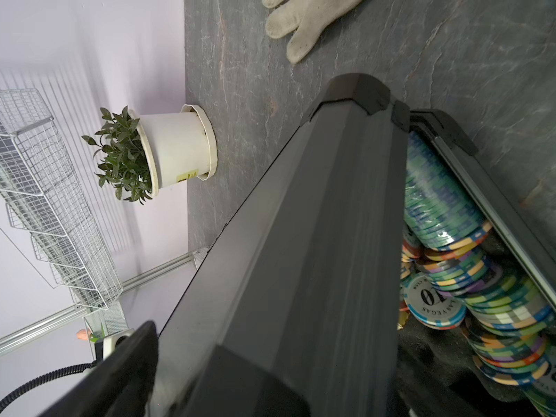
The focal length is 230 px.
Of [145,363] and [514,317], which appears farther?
[514,317]

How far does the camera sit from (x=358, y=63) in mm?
226

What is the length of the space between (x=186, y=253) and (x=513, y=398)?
3.327ft

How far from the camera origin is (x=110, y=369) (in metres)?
0.066

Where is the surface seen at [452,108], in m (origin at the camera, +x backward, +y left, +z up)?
(-0.186, -0.131, 0.070)

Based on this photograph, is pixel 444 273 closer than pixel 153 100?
Yes

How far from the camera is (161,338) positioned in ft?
0.351

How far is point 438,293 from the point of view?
184 millimetres

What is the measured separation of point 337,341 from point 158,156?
427 millimetres

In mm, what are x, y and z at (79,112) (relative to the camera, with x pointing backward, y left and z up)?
(-450, 418, 189)

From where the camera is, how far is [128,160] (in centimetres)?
39.0

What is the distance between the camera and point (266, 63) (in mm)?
311

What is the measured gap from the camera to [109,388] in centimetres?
6.4

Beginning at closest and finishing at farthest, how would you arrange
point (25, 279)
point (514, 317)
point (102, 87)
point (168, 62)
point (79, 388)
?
point (79, 388) → point (514, 317) → point (102, 87) → point (168, 62) → point (25, 279)

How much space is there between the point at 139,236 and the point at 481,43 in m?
0.896

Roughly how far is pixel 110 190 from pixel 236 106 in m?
0.461

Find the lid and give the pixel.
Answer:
(302, 235)

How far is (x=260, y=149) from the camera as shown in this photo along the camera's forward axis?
376mm
